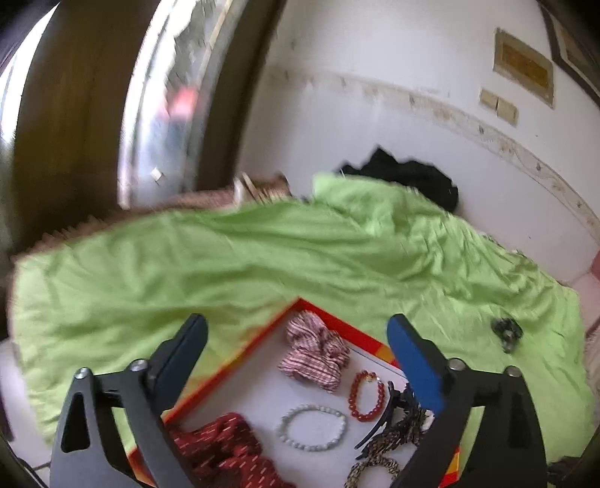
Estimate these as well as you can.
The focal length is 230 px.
The range from the camera to the plaid scrunchie @ (315, 353) is 21.3 cm.
In terms of distance to the camera, between the point at (168, 333) and the point at (490, 206) the larger belongs to the point at (490, 206).
Comparing the white wall @ (375, 113) with the point at (232, 324), the object at greater depth is the white wall @ (375, 113).
Of the point at (430, 86) and the point at (272, 166), the shallower in depth is the point at (430, 86).
Relative to the camera, the point at (392, 125) sits at a depth of 74.4 cm.
The plaid scrunchie @ (315, 353) lies at a distance from the white wall @ (375, 113) of about 89.1 cm.
Measured from the camera, the point at (427, 88) is 62.8 cm away.
